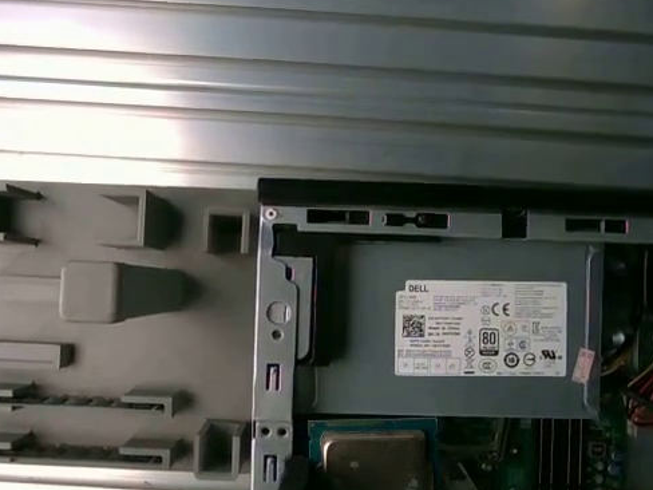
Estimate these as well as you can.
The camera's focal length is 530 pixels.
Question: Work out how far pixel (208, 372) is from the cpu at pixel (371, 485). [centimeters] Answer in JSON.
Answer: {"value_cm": 26.0}

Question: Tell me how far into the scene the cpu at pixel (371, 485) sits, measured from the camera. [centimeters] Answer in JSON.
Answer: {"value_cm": 14.5}

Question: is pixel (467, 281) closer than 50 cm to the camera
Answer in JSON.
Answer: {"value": true}

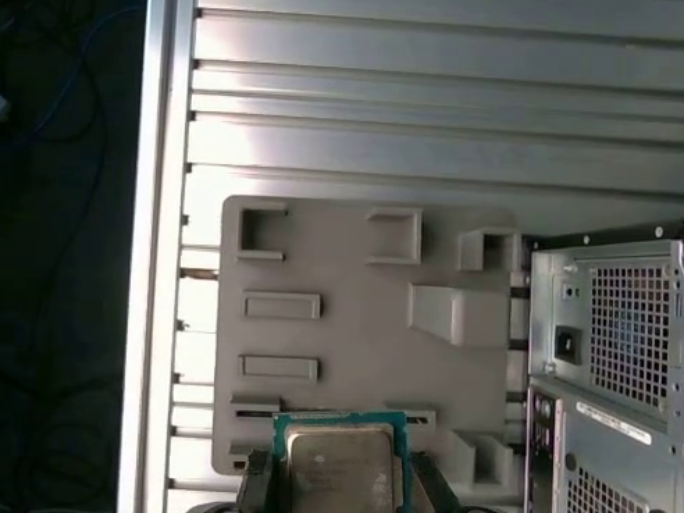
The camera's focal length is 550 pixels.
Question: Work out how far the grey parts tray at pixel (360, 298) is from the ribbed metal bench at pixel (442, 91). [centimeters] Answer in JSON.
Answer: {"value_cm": 17.1}

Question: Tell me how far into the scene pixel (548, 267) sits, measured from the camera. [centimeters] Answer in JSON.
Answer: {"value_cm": 41.8}

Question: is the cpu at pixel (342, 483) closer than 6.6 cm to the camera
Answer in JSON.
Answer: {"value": false}

